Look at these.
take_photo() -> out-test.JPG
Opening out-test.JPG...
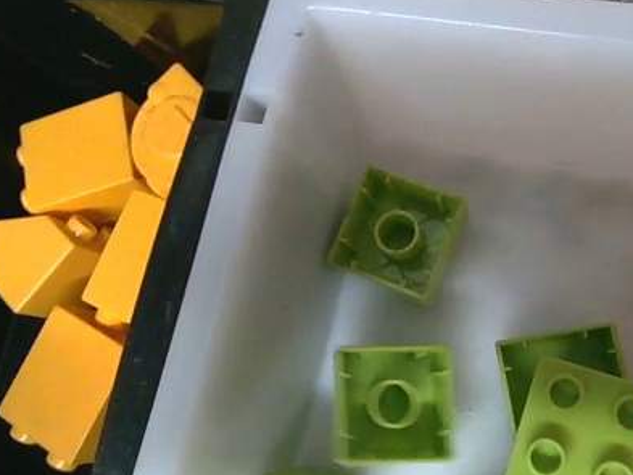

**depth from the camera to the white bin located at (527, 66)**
13.8 cm.

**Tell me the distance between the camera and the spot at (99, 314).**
19.8 cm.

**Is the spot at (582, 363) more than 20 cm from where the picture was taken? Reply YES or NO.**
NO.

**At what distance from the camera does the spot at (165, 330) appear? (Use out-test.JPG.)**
13.8 cm.

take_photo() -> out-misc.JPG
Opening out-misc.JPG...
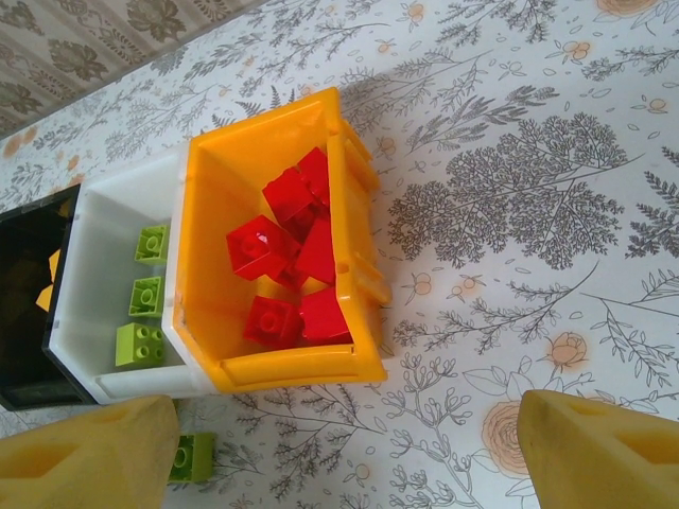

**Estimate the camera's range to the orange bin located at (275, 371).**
26.2 cm.

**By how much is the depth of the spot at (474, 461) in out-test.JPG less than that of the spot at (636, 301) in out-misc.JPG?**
4.5 cm.

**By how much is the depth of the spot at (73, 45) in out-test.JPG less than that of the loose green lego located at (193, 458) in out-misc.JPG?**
8.6 cm.

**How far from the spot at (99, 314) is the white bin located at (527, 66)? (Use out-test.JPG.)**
14.2 cm.

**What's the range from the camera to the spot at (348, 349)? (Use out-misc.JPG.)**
24.1 cm.

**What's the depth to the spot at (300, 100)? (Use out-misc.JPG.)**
27.1 cm.

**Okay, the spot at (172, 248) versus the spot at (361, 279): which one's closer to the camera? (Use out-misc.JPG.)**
The spot at (361, 279).

